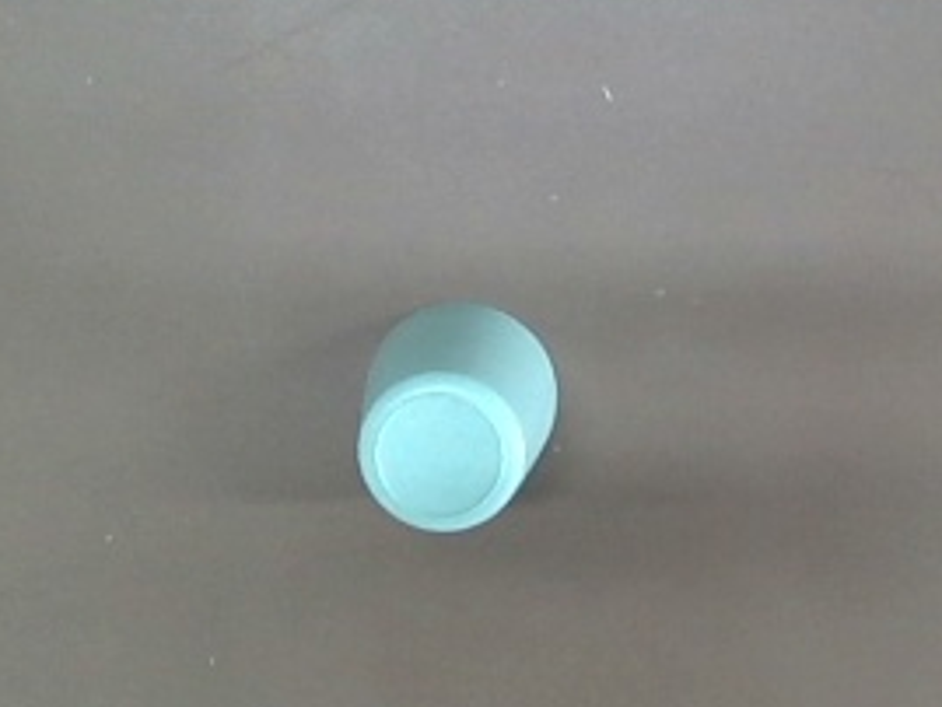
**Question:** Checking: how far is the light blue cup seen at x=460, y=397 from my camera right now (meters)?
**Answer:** 0.452 meters

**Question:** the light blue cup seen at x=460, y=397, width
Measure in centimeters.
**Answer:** 6.3 centimeters

